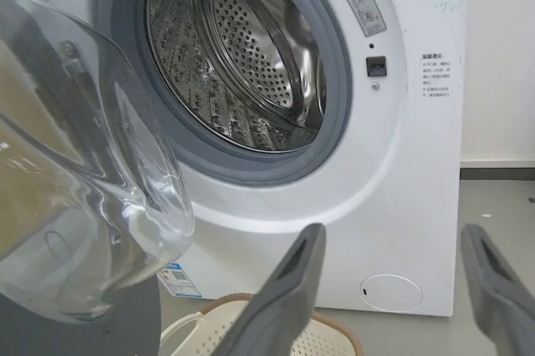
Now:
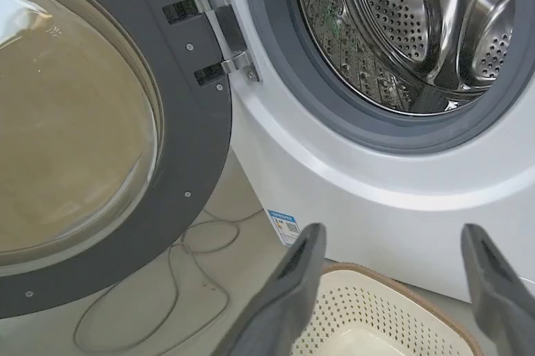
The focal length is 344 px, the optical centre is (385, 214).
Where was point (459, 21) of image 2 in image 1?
[314, 73]
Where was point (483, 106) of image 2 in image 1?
[321, 138]
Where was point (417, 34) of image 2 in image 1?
[281, 85]
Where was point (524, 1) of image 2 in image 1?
[328, 61]
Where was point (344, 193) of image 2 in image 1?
[223, 229]
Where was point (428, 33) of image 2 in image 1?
[290, 84]
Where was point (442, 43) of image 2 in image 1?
[305, 91]
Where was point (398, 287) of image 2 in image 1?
hidden
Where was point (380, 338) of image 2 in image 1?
out of view
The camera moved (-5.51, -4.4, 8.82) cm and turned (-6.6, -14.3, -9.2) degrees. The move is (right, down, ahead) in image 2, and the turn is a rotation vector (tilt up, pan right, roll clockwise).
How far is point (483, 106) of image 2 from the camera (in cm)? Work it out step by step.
Same point in image 1: (321, 138)
Lens distortion: small
Without the rotation = (321, 138) rotated by (6.6, 14.3, 9.2) degrees = (423, 94)
Disparity in x = 423 − 483 = -60 px
Pixels from centre = 423 − 385 = 38 px
Depth = (focal length × move right − pixels from centre × move ahead) / disparity = (344 × (-5.51) − 38 × 8.82) / (-60) = (-1895.44 − 335.16) / (-60) = -2230.6 / (-60) = 37.2 cm
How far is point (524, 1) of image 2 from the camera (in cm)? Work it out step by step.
Same point in image 1: (328, 61)
Lens distortion: small
Without the rotation = (328, 61) rotated by (6.6, 14.3, 9.2) degrees = (443, 10)
Disparity in x = 443 − 524 = -81 px
Pixels from centre = 443 − 385 = 58 px
Depth = (focal length × move right − pixels from centre × move ahead) / disparity = (344 × (-5.51) − 58 × 8.82) / (-81) = (-1895.44 − 511.56) / (-81) = -2407 / (-81) = 29.7 cm
